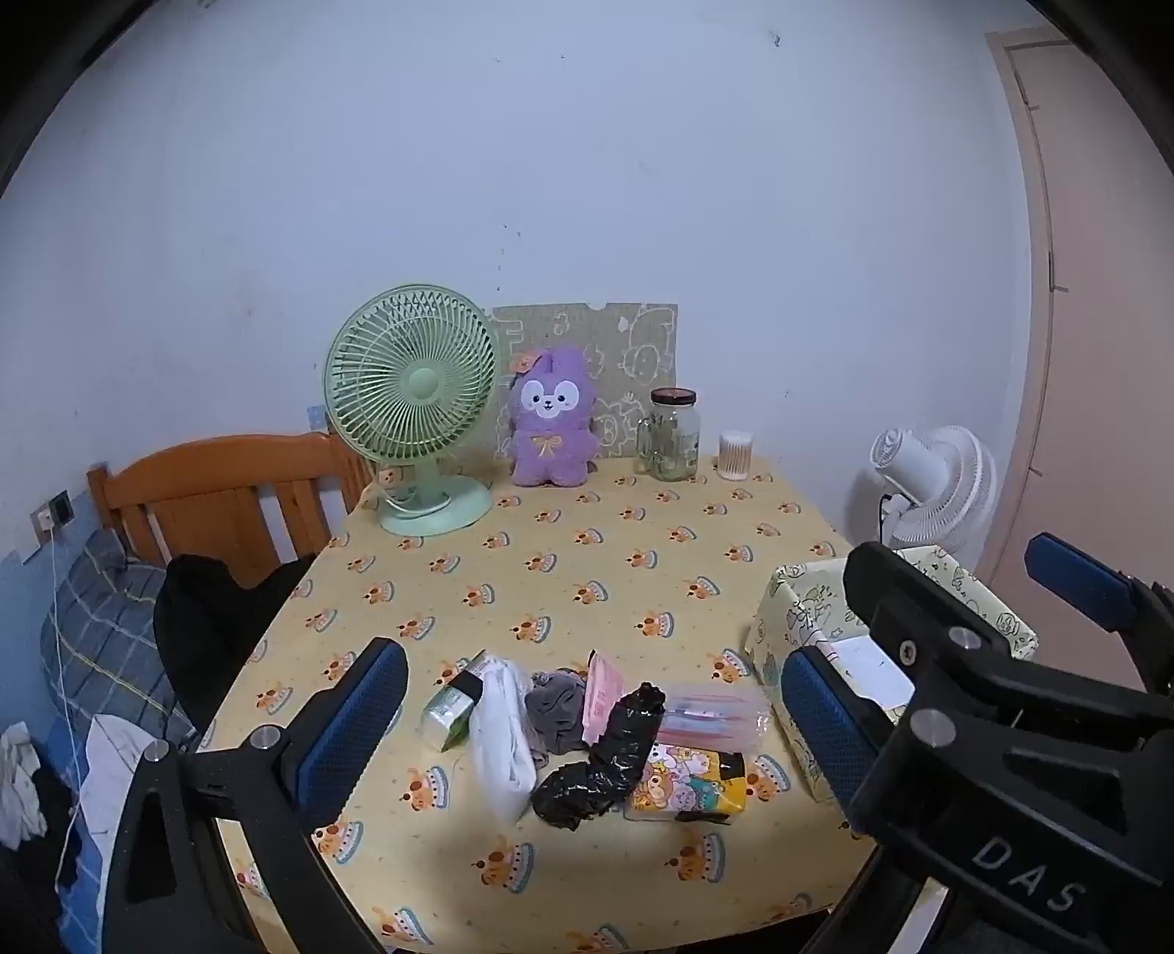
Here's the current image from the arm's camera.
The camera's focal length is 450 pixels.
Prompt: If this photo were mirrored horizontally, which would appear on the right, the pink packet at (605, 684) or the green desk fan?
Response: The green desk fan

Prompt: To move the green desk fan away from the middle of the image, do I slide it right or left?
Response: Left

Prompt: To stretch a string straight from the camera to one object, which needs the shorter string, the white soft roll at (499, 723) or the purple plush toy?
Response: The white soft roll

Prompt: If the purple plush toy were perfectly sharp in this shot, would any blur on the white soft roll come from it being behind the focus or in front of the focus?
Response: In front of the focus

